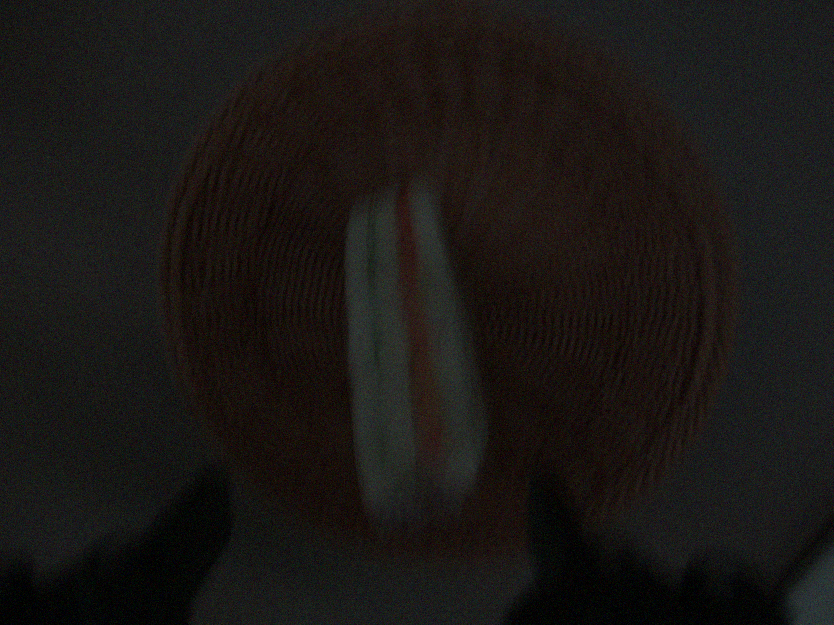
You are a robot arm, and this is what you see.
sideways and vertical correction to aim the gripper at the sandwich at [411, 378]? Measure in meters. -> 0.009 m to the right / 0.019 m up
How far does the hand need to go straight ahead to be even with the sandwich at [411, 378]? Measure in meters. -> 0.052 m
